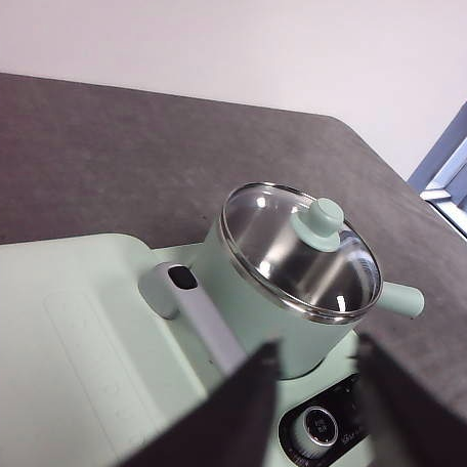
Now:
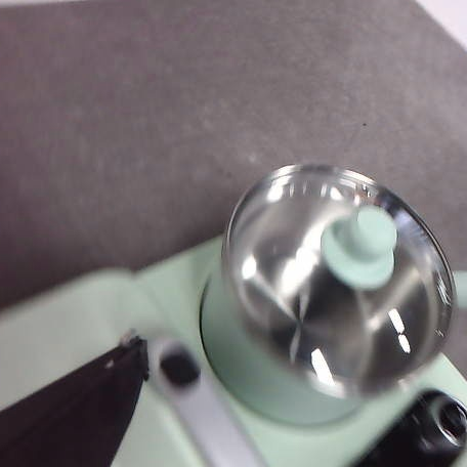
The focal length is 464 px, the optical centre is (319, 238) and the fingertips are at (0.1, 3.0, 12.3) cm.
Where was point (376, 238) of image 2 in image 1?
[331, 214]
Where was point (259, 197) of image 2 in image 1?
[244, 193]
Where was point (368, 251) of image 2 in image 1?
[324, 222]
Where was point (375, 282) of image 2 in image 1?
[327, 248]
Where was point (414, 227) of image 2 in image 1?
[354, 236]
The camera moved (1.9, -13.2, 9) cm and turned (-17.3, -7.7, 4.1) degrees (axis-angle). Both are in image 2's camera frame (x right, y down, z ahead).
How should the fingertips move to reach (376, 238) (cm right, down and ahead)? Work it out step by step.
Match in image 1: (331, 214)
Lens distortion: small
Corrected for the turn = (331, 214) rotated by (17.3, 7.7, -4.1) degrees = (390, 62)
Parallax in y = 62 − 238 = -176 px
Pixels from centre = 62 − 238 = -176 px
Depth = (focal length × move down − pixels from centre × move ahead) ÷ parallax = (464 × (-13.2) − (-176) × 9) ÷ (-176) = (-6124.8 − (-1584)) ÷ (-176) = -4540.8 ÷ (-176) = 25.8 cm
Right of the camera = (x − centre x) × depth ÷ focal length = (376 − 319) × 25.8 ÷ 464 = 3.2 cm
Down from the camera = (y − centre y) × depth ÷ focal length = (238 − 238) × 25.8 ÷ 464 = 0.0 cm
Offset = (right, down, depth) − fingertips = (3.2, 0.0, 25.8) − (0.1, 3.0, 12.3) = (3.1, -3.0, 13.5) cm
If I closed now, would that point be between the fingertips? no
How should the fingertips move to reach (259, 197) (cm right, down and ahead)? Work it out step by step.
Match in image 1: (244, 193)
Lens distortion: small
Corrected for the turn = (244, 193) rotated by (17.3, 7.7, -4.1) degrees = (296, 48)
Parallax in y = 48 − 197 = -149 px
Pixels from centre = 48 − 238 = -190 px
Depth = (focal length × move down − pixels from centre × move ahead) ÷ parallax = (464 × (-13.2) − (-190) × 9) ÷ (-149) = (-6124.8 − (-1710)) ÷ (-149) = -4414.8 ÷ (-149) = 29.6 cm
Right of the camera = (x − centre x) × depth ÷ focal length = (259 − 319) × 29.6 ÷ 464 = -3.8 cm
Down from the camera = (y − centre y) × depth ÷ focal length = (197 − 238) × 29.6 ÷ 464 = -2.6 cm
Offset = (right, down, depth) − fingertips = (-3.8, -2.6, 29.6) − (0.1, 3.0, 12.3) = (-3.9, -5.6, 17.3) cm
If I closed now, would that point be between the fingertips? no
